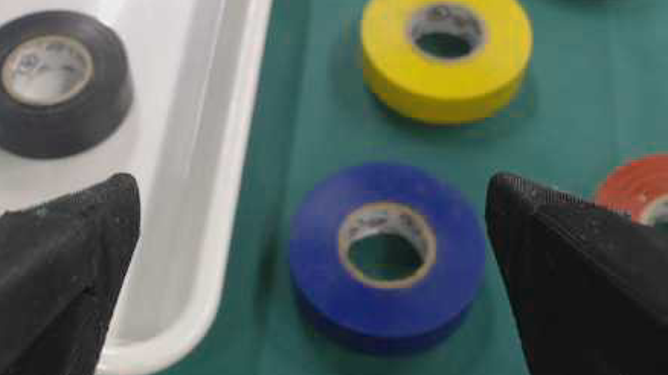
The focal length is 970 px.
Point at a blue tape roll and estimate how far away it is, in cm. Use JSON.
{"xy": [380, 317], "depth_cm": 35.0}
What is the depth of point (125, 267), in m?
0.163
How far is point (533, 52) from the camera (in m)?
0.445
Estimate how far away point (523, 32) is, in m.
0.426
